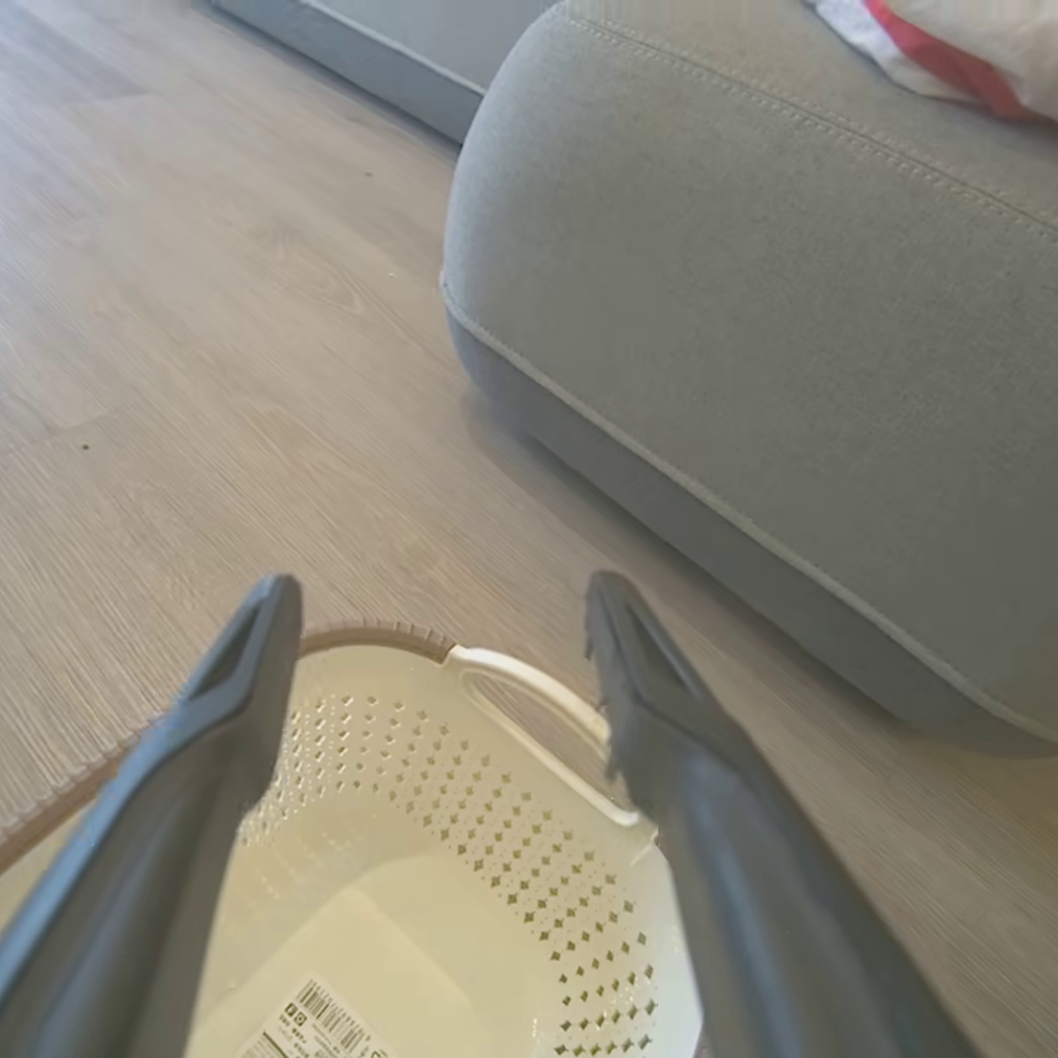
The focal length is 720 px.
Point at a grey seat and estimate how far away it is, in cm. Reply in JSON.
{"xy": [970, 369], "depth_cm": 35.1}
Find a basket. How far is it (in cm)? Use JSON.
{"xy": [447, 913], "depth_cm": 38.3}
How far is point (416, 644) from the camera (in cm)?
32.7
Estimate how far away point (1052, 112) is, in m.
0.331
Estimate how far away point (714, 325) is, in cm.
43.1
